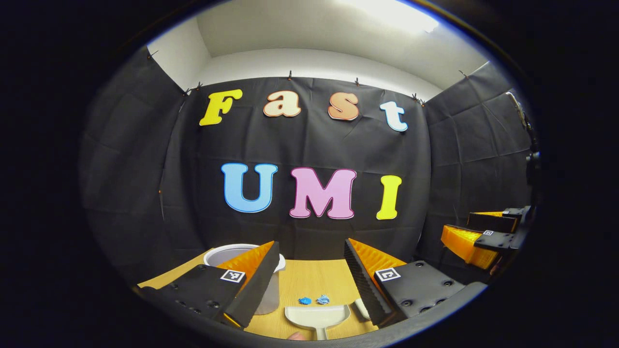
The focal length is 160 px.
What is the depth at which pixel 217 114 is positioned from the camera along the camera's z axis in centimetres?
67.0

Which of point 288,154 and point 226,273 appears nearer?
point 226,273

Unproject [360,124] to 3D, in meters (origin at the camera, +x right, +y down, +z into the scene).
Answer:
(0.259, -0.299, 0.717)

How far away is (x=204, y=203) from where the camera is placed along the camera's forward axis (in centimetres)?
66.2

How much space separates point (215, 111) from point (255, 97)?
24.4 cm

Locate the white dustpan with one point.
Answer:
[317,315]

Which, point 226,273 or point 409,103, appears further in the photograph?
point 409,103

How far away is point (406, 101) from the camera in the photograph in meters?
0.741

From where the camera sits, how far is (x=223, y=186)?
0.668 m

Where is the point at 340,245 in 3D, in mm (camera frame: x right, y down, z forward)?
(155, 389, 693)

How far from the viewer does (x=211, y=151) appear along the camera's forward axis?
669 millimetres

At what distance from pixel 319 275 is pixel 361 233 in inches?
12.47

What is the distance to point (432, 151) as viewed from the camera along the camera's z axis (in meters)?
0.707

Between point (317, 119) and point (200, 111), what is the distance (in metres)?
0.709

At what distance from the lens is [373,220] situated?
707mm

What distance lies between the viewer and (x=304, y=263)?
65.7 centimetres

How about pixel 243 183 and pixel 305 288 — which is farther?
pixel 243 183

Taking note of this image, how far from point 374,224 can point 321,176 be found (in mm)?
394
